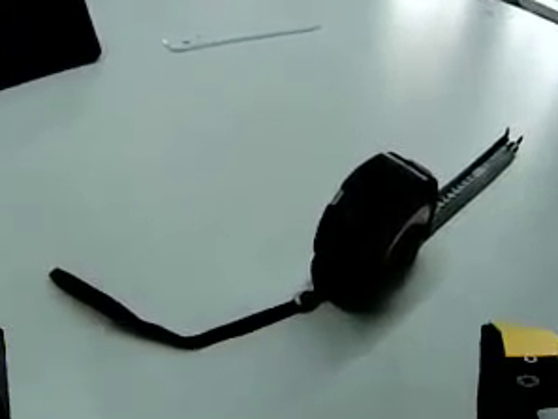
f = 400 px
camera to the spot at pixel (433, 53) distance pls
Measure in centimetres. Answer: Estimated at 64.6cm.
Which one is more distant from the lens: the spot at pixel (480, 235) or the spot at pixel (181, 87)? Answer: I'd go with the spot at pixel (181, 87).
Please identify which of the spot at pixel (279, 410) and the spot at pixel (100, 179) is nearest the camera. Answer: Pretty sure it's the spot at pixel (279, 410).
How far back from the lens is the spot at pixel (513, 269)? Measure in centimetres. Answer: 28.0cm, roughly.
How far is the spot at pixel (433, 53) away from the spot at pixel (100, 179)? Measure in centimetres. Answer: It's about 60.2cm.
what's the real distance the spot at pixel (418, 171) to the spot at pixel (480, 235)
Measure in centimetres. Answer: Best guess: 13.2cm.
